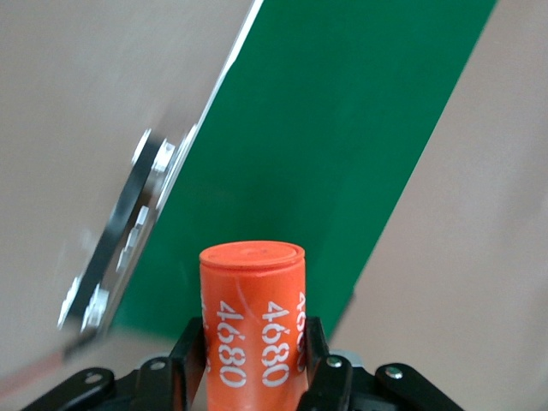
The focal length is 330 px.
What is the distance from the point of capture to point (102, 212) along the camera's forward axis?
0.25 metres

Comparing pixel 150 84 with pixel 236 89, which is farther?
pixel 150 84

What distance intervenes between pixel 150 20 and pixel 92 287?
0.19 m

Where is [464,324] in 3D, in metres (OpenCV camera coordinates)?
(0.226, 0.139, 0.396)

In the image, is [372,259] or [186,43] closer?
[186,43]

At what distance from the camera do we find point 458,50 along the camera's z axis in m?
0.23

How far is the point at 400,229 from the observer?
339 millimetres

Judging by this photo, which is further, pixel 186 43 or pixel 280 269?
pixel 186 43

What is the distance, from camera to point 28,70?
220 mm

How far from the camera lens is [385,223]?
0.24 m

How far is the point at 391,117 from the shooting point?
0.746 ft

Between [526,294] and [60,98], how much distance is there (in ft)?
1.77

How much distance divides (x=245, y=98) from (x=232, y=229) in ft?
0.27

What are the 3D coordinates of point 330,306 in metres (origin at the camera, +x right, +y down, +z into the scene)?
(0.039, 0.071, 0.244)

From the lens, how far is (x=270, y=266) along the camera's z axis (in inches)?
4.98

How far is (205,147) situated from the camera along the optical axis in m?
0.20

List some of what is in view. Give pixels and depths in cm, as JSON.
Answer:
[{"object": "conveyor belt", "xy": [342, 145], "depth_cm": 22.2}]

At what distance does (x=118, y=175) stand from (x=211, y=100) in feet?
0.35
